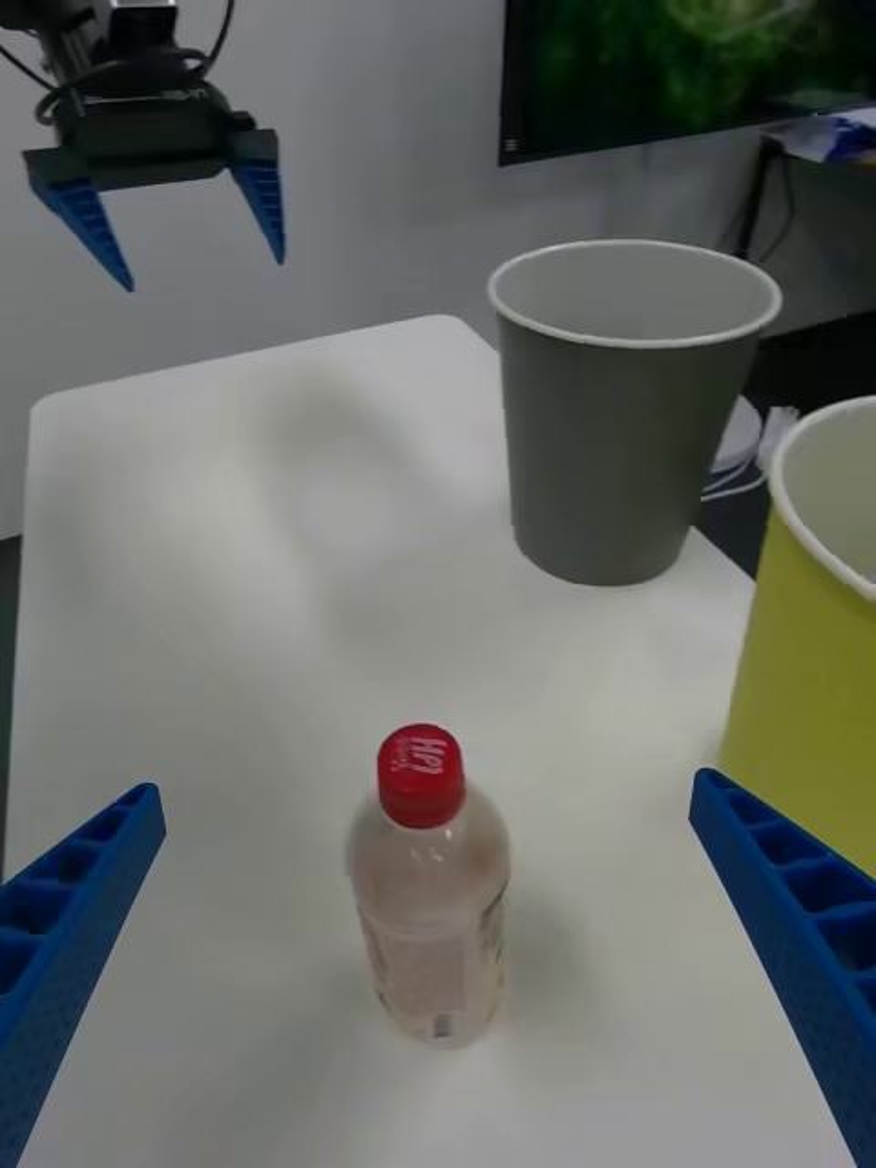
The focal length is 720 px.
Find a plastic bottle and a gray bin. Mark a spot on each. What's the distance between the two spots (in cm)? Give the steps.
Plastic bottle: pixel (429, 884), depth ≈ 26.2 cm
Gray bin: pixel (621, 437), depth ≈ 50.7 cm
Gap in the image plane ≈ 25.5 cm
Depth gap = 50.7 - 26.2 = 24.5 cm
Total distance = sqrt(gap in the image plane^2 + depth gap^2) = sqrt(25.5^2 + 24.5^2) = 35.4 cm
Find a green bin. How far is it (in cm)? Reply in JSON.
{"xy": [814, 659], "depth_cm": 31.8}
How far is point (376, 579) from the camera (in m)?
0.647
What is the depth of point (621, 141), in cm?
157.5
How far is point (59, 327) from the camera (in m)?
1.668
